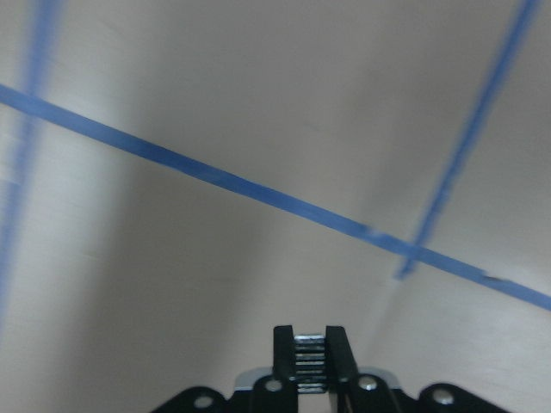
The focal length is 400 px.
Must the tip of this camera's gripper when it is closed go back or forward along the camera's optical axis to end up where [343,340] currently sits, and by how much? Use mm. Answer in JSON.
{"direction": "back", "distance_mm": 19}

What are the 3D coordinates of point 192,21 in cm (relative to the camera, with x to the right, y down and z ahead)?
(-4.7, -10.3, 22.0)

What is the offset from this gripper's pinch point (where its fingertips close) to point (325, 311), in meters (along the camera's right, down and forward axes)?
(0.020, 0.014, 0.115)

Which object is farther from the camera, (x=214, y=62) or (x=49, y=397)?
(x=49, y=397)

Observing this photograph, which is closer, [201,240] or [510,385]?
[201,240]

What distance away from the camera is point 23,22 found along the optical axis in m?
0.213

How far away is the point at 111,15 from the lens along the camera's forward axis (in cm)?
21.6

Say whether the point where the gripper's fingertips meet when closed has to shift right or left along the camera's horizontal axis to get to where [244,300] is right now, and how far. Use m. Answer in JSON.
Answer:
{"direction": "left", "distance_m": 0.035}

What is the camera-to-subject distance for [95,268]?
25.2 centimetres

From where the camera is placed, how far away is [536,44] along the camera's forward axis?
0.240 meters

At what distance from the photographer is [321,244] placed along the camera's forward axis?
0.261 m

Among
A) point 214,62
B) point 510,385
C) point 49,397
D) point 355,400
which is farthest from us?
point 510,385

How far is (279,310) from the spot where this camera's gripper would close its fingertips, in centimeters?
11.2

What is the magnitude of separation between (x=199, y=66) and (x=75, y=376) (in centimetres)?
22.1

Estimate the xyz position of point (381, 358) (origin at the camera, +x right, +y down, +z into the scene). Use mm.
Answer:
(75, 109, 289)

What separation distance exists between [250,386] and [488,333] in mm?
245

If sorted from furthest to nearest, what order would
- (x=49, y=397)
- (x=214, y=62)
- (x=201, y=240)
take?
(x=49, y=397)
(x=201, y=240)
(x=214, y=62)

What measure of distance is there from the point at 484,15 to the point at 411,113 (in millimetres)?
68

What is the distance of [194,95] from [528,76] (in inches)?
8.01

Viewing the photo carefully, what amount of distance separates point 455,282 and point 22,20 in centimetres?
30.8

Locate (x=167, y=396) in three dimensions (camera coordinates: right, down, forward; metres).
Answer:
(-0.078, 0.133, 0.281)

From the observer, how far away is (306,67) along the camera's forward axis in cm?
23.2

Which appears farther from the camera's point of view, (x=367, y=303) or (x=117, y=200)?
(x=367, y=303)

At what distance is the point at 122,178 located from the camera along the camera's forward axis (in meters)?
0.239

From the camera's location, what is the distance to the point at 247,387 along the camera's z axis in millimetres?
114

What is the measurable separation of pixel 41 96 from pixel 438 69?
230mm

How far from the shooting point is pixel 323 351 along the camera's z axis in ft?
0.448
